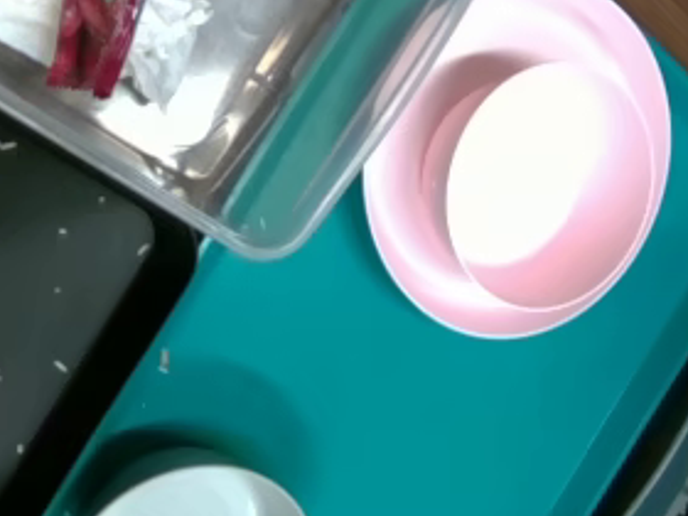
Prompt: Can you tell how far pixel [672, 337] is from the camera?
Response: 19.8 inches.

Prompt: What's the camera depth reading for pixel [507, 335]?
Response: The camera is 17.1 inches from pixel [507, 335].

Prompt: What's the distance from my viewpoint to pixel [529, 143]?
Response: 16.9 inches, roughly.

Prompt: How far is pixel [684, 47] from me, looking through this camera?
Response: The camera is 18.4 inches from pixel [684, 47].

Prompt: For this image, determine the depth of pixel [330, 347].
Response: Close to 16.4 inches.

